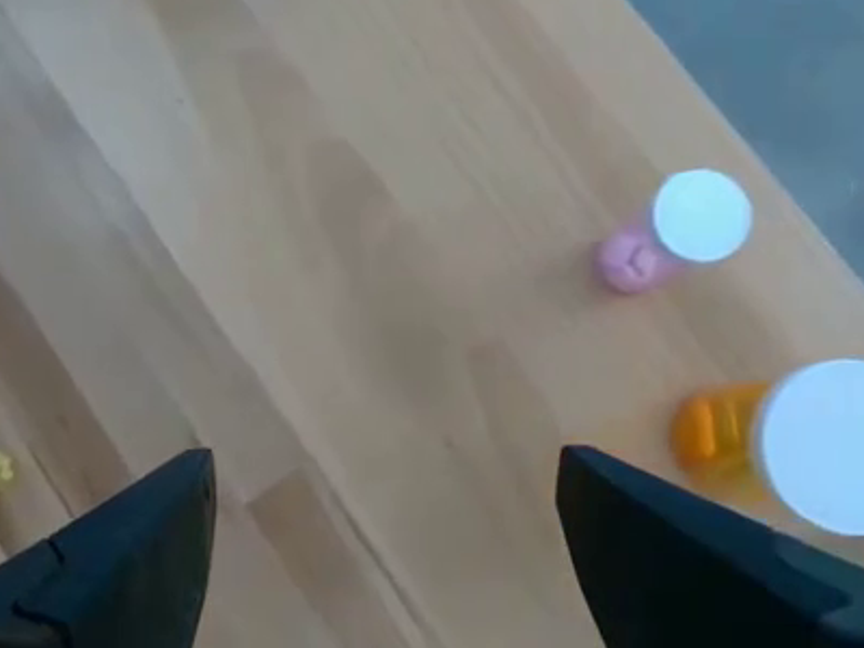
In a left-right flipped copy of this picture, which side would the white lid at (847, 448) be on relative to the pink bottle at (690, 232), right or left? left
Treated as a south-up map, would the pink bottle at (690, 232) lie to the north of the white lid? no
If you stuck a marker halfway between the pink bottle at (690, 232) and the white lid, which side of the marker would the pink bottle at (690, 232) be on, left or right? left
